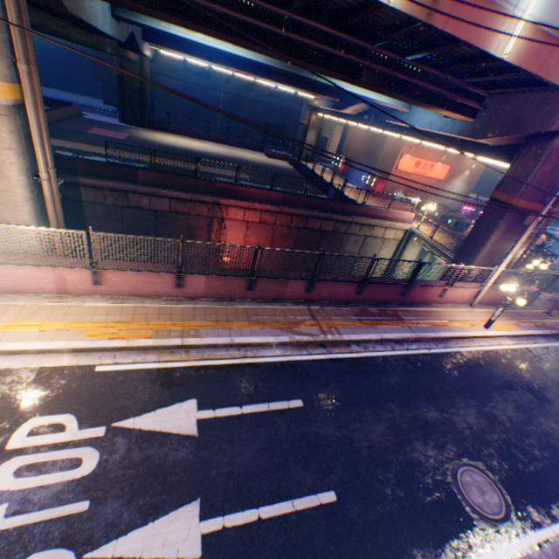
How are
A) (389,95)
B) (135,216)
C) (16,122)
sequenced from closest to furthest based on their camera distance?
(16,122) → (389,95) → (135,216)

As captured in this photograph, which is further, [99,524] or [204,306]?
[204,306]

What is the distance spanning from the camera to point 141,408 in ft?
20.8

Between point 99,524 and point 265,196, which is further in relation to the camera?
point 265,196

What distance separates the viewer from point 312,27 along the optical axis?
10523 millimetres

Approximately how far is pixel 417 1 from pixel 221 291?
10.8m

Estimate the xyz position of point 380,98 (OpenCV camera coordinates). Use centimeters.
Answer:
(650, -1168, 1802)

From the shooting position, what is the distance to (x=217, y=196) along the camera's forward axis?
1853cm

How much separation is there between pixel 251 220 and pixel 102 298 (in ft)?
41.9

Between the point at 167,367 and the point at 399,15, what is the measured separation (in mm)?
13152

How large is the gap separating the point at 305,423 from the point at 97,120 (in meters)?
37.4

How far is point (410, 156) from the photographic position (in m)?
29.1

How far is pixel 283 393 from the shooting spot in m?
7.53

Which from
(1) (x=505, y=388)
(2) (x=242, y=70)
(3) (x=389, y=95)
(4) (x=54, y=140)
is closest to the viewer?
(1) (x=505, y=388)

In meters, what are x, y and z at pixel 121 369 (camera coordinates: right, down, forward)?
(-3.96, 2.25, 7.03)

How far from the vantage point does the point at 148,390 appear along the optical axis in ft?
22.0

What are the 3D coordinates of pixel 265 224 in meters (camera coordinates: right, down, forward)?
(-1.05, -4.05, 20.39)

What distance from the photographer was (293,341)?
29.7 ft

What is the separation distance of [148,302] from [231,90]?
46.4 m

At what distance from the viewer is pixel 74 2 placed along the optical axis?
8734mm

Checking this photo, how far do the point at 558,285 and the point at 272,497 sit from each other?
24869mm

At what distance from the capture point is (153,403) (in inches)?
255

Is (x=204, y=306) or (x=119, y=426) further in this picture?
(x=204, y=306)
